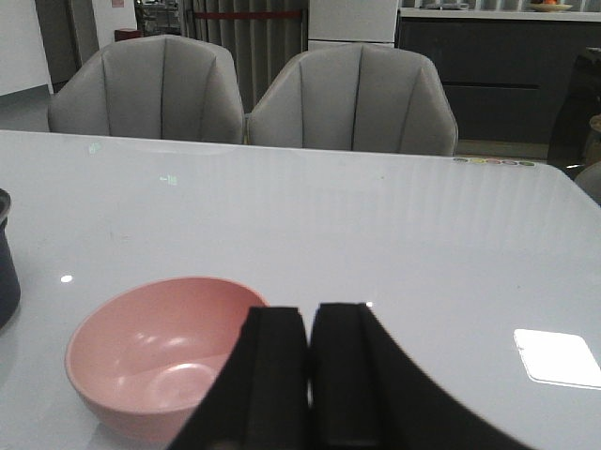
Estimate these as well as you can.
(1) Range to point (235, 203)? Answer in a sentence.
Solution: Point (235, 203) sits about 656 millimetres away.
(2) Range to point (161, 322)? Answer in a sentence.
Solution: Point (161, 322) sits about 374 millimetres away.
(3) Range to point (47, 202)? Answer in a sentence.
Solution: Point (47, 202) sits about 648 millimetres away.
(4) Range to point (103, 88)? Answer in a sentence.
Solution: Point (103, 88) sits about 1180 millimetres away.
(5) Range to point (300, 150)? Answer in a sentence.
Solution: Point (300, 150) sits about 891 millimetres away.
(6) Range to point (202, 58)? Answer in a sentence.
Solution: Point (202, 58) sits about 1171 millimetres away.
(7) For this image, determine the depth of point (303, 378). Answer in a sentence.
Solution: I'd say 84 millimetres.
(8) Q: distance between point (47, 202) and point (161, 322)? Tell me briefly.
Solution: approx 378 millimetres
